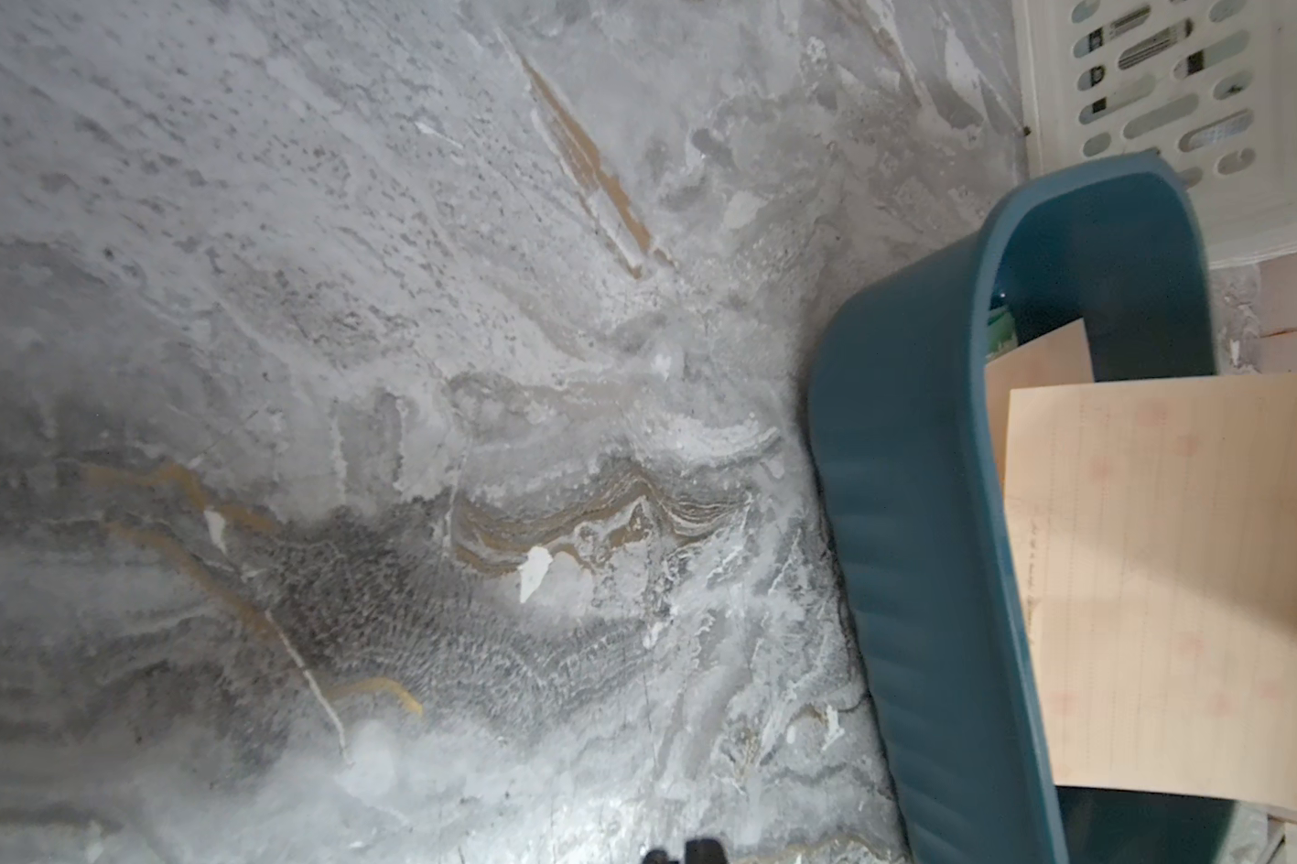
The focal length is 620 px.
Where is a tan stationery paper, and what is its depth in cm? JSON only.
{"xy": [1189, 493], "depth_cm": 19.4}
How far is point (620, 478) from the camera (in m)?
0.16
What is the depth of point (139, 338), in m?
0.11
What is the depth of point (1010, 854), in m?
0.17
